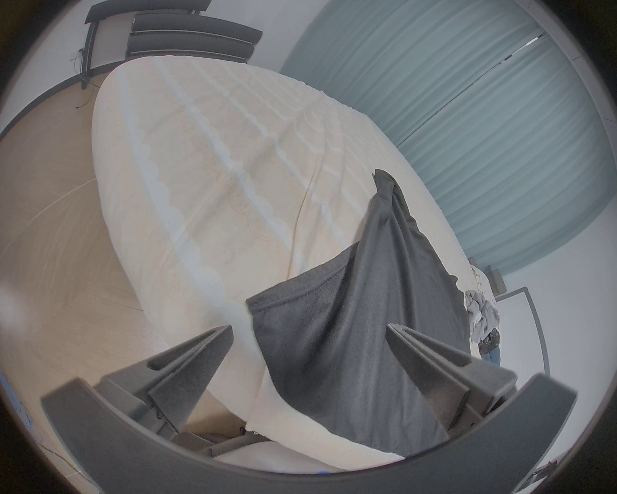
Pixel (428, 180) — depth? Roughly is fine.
I'd say 123 cm.
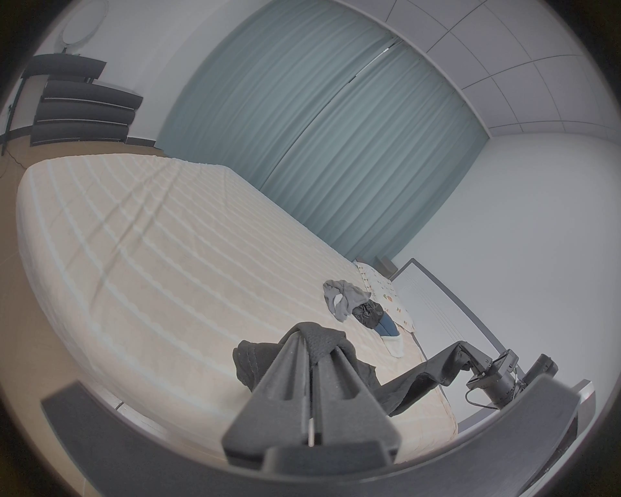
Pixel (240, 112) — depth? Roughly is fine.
I'd say 138 cm.
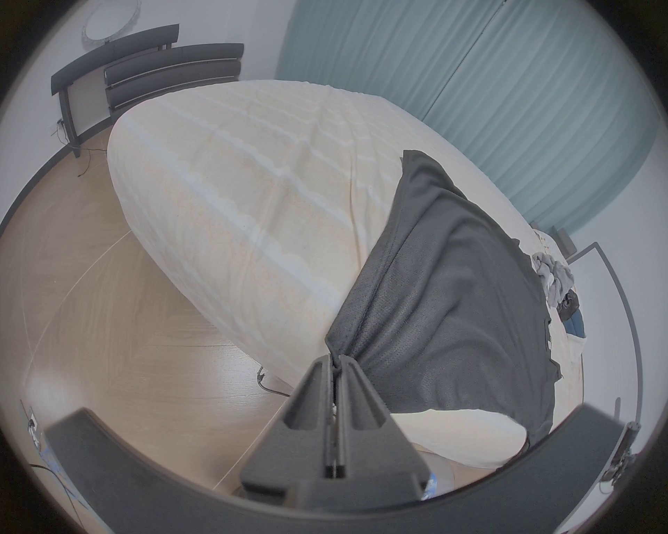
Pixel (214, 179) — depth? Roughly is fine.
I'd say 14 cm.
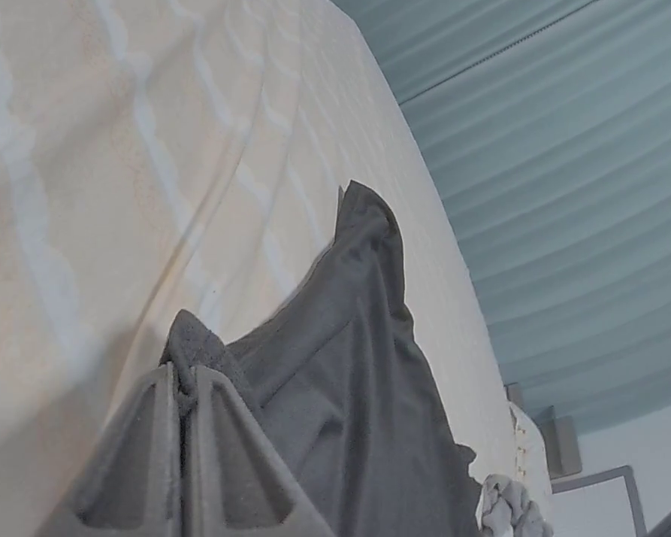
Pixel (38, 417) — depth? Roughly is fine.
I'd say 9 cm.
